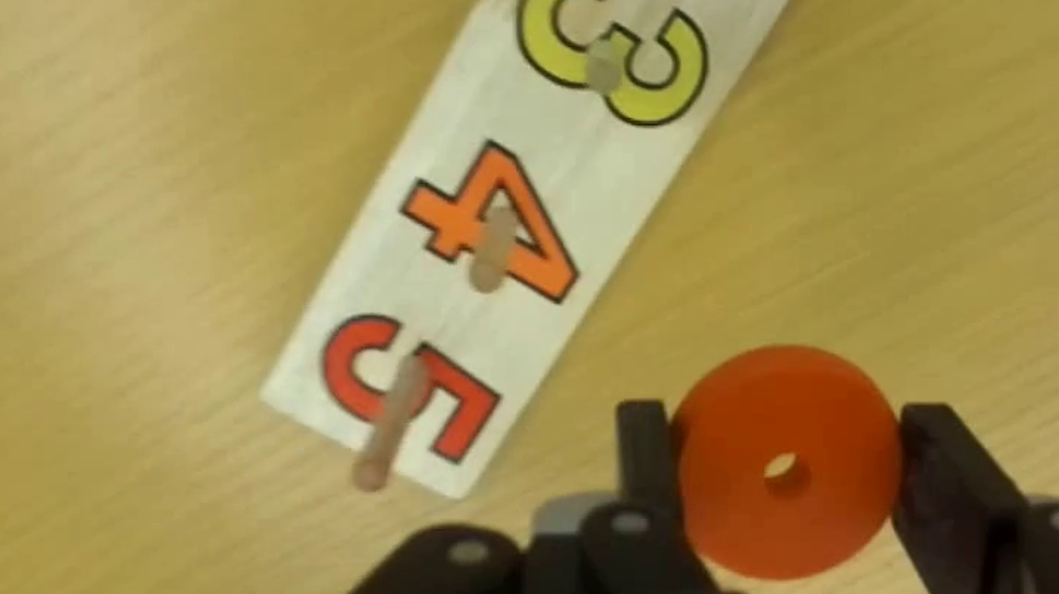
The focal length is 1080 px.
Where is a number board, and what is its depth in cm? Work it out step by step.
Location: (565, 130)
Opposite edges: (469, 14), (690, 155)
Size in the image = sqrt((690 - 469)^2 + (155 - 14)^2) = 262 px
Physical size: about 5.4 cm
Distance from the camera = focal length * physical size / size in the image = 1080 * 5.4 / 262 = 22.3 cm
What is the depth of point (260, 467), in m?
0.27
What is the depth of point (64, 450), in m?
0.27
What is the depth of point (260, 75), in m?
0.23
